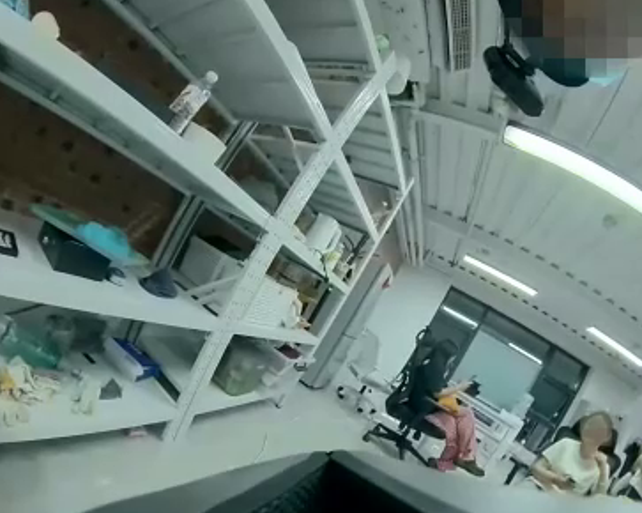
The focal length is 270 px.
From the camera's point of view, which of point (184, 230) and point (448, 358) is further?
point (448, 358)

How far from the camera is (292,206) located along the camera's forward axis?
1.01 meters

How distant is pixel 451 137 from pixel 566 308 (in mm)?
3615

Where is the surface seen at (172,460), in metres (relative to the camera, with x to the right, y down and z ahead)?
(-0.589, 0.760, 0.756)

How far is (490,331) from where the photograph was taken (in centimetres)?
445.4

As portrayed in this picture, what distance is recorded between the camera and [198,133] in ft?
2.16

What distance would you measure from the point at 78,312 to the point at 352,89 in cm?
159.3

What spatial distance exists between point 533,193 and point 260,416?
10.428ft

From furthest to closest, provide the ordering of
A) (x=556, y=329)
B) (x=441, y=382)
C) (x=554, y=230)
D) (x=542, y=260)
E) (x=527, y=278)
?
(x=556, y=329), (x=527, y=278), (x=542, y=260), (x=554, y=230), (x=441, y=382)

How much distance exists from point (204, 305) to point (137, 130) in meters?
0.78

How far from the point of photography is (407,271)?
5.07 meters

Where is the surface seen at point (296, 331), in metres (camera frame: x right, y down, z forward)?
(-0.150, 0.448, 1.550)

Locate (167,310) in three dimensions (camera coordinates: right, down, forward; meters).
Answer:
(-0.459, 0.145, 0.719)

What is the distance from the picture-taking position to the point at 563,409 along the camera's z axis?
11.388 ft

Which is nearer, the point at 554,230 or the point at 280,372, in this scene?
the point at 280,372

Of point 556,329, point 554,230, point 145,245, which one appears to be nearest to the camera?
point 145,245

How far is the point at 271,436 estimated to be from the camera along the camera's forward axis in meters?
1.29

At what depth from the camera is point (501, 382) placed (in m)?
4.08

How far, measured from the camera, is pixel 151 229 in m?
1.20

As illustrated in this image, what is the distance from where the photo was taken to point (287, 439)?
1341 millimetres

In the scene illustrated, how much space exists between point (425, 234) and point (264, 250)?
161.49 inches

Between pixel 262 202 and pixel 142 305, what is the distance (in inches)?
36.57

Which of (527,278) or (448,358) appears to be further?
(527,278)
